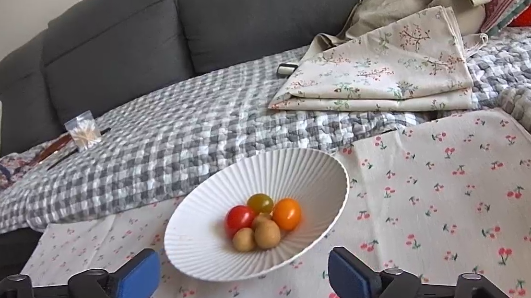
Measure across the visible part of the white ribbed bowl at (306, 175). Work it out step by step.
Real size ≈ 21.2 cm
Edge pixels: (168, 259), (345, 170)
Size in the image = √((345 - 168)² + (259 - 170)²) = 198 px
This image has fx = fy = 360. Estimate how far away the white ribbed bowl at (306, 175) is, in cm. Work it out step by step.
Depth = focal length · real size / size in the image = 360 · 21.2 / 198 = 38.5 cm
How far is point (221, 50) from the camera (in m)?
0.96
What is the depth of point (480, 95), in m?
0.40
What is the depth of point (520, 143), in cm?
29.6
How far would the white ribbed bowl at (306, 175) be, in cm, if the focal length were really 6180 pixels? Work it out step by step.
Depth = focal length · real size / size in the image = 6180 · 21.2 / 198 = 661.7 cm
